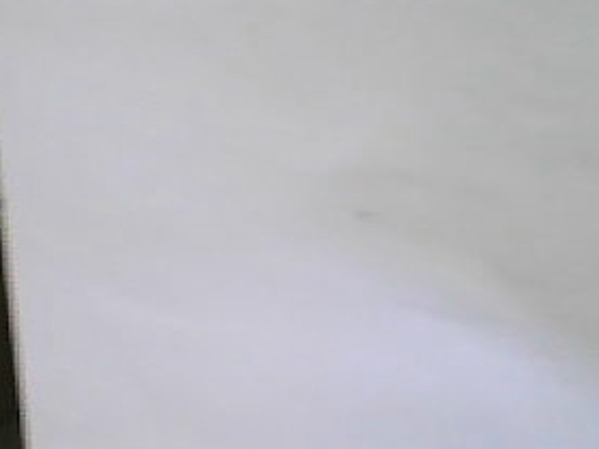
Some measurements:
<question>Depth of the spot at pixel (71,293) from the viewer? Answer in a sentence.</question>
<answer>Measured from the camera, the spot at pixel (71,293) is 1.248m away.</answer>
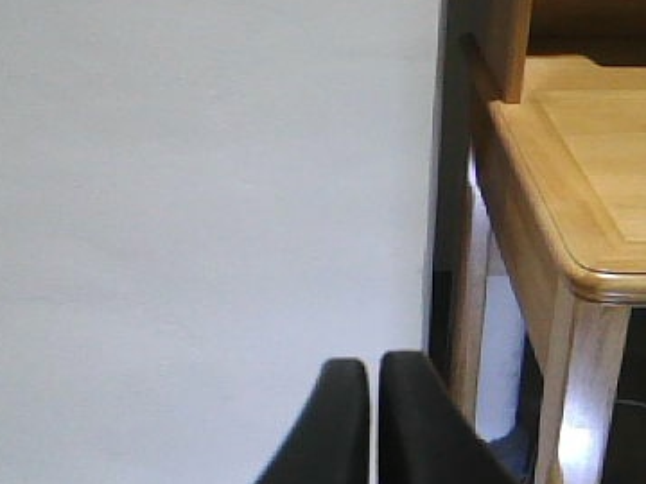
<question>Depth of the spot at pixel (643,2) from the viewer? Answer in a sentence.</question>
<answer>Measured from the camera, the spot at pixel (643,2) is 0.960m away.</answer>
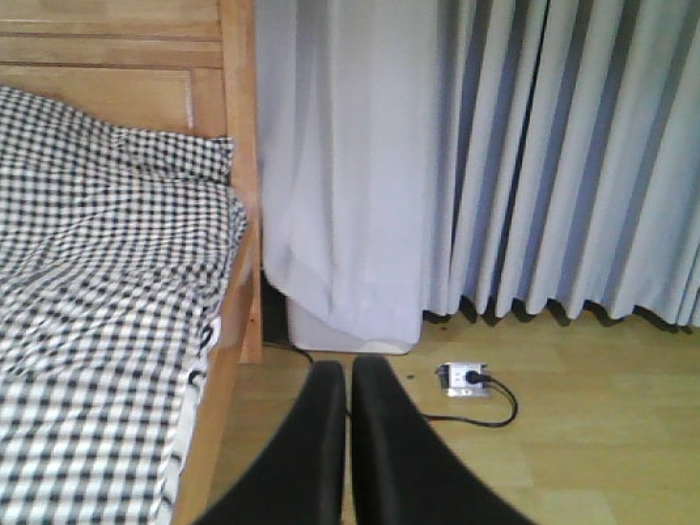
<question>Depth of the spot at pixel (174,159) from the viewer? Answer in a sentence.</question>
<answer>Measured from the camera, the spot at pixel (174,159) is 1.328m away.</answer>
